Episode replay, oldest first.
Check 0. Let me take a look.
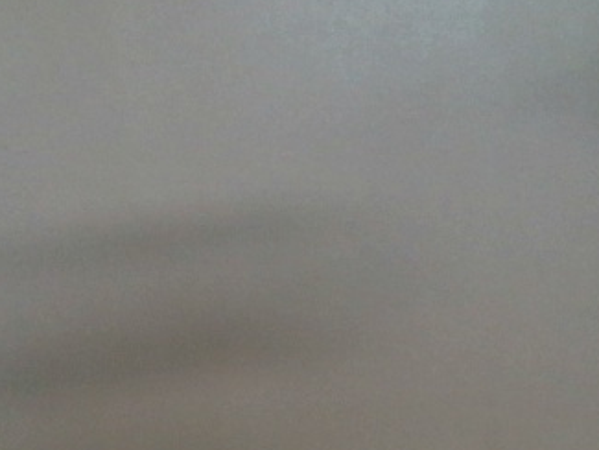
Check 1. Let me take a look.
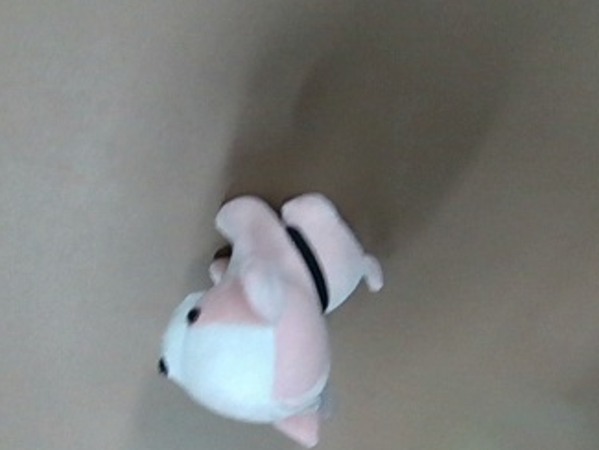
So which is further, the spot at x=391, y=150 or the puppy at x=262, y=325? the spot at x=391, y=150
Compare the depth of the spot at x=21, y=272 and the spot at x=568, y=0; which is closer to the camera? the spot at x=568, y=0
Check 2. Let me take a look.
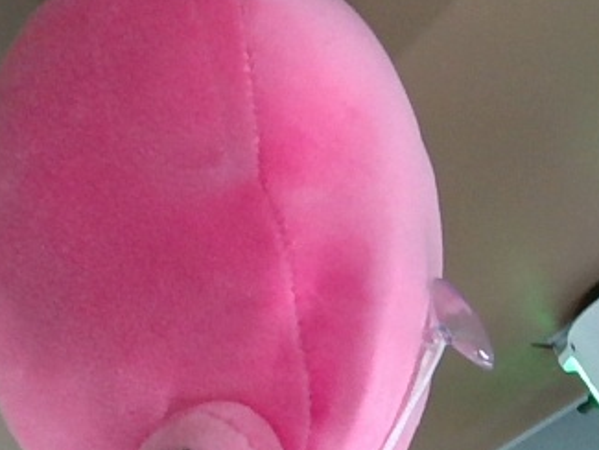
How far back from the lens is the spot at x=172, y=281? 15.7 centimetres
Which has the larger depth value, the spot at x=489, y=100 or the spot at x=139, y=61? the spot at x=489, y=100
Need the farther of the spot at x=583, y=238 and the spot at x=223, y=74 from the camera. the spot at x=583, y=238
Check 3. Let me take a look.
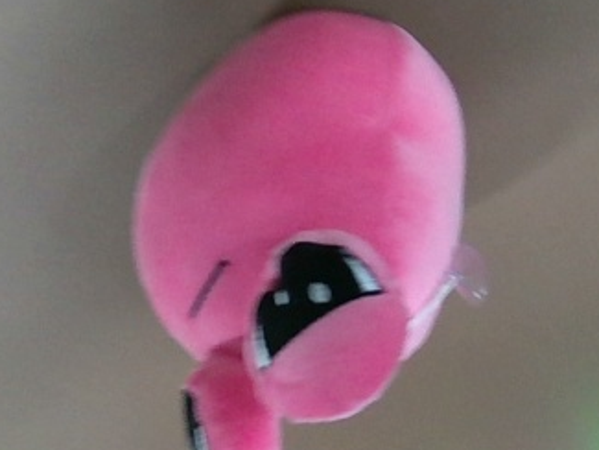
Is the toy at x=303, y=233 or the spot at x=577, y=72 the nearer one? the toy at x=303, y=233
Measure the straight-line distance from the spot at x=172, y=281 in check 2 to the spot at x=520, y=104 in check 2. 26.3 centimetres
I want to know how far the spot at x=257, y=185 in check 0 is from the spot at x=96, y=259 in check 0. 15.9 centimetres
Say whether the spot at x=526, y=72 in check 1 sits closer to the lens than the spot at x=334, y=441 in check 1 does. yep
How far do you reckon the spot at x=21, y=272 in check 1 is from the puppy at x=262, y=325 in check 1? 26.7 centimetres
